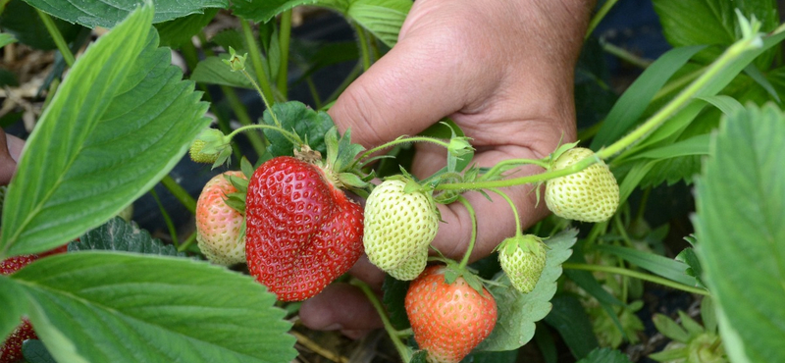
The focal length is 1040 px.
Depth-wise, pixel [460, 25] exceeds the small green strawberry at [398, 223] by 0.077 m.
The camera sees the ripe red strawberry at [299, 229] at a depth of 0.318 m.
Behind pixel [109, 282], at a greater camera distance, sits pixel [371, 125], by 0.115 m.
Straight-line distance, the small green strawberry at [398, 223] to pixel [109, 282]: 0.088 m.
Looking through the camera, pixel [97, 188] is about 0.262 m away.
